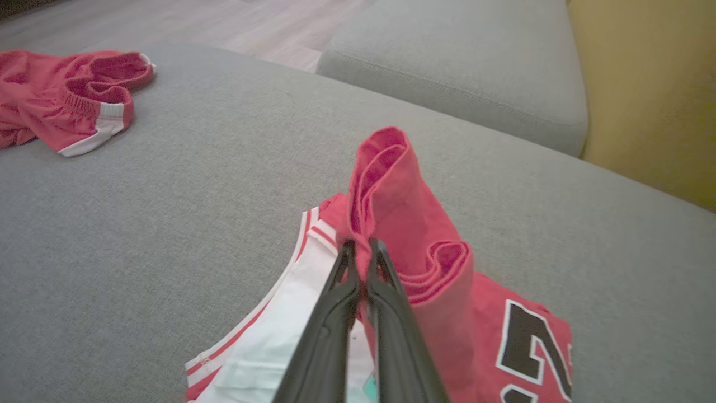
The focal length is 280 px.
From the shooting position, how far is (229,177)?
27.1 cm

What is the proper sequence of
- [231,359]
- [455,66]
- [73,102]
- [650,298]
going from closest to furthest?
[231,359] < [650,298] < [73,102] < [455,66]

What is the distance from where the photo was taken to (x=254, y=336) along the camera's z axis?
18.3 centimetres

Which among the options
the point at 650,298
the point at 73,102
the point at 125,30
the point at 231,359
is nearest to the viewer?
the point at 231,359

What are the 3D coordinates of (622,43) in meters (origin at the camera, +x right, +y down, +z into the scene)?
(0.525, -0.313, 0.526)

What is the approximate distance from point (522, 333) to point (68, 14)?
7.684ft

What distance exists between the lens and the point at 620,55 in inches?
20.42

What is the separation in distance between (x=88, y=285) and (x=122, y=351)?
6.3cm

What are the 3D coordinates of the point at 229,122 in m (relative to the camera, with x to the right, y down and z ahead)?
(-0.150, -0.092, 0.324)

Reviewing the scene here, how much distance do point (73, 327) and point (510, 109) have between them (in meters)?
0.619

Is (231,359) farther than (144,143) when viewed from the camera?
No

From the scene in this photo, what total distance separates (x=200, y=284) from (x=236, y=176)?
10.7 centimetres

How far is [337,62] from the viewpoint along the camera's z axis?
0.572 m

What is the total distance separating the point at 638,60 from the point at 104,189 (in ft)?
2.575

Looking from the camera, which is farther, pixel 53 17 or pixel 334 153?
pixel 53 17

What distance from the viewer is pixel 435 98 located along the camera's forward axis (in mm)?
524

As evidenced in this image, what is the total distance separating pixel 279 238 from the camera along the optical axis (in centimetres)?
23.3

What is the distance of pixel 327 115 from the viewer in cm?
34.9

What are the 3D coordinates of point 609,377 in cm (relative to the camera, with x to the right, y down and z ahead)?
(18.0, 12.6, 19.1)

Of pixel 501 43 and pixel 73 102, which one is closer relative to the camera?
pixel 73 102

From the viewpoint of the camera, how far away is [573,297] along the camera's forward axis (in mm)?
225

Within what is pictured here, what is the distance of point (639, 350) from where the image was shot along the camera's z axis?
0.204 meters

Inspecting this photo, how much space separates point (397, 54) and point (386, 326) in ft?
1.895
